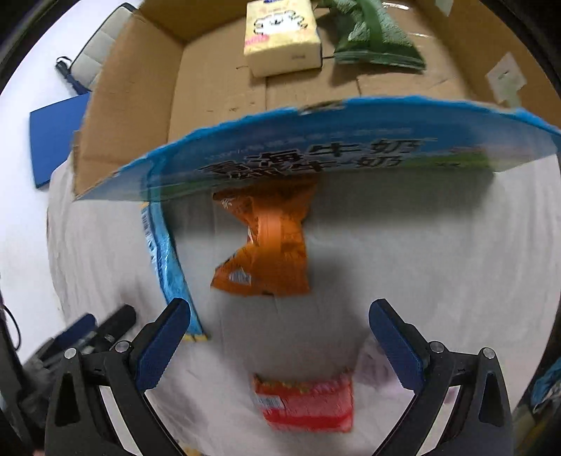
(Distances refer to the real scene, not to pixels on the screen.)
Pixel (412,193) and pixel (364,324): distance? 10.9 cm
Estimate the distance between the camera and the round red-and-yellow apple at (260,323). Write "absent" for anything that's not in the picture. absent
